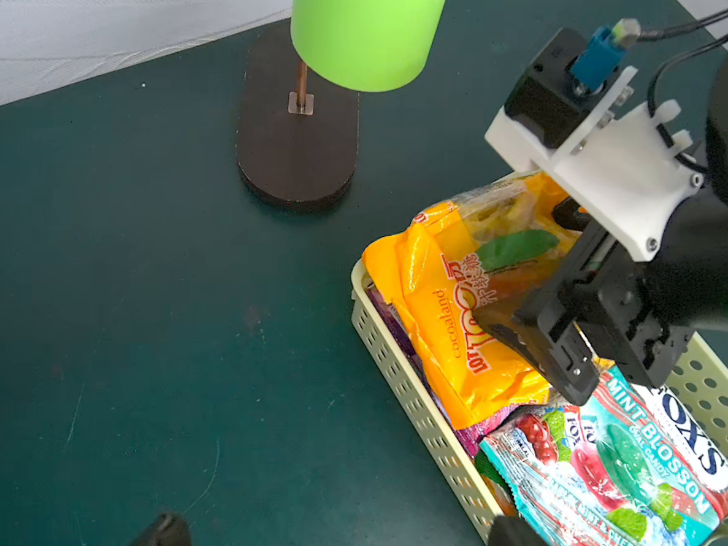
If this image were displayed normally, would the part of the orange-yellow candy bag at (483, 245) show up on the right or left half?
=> Right.
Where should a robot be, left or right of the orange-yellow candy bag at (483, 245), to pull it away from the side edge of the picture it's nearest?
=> Left.
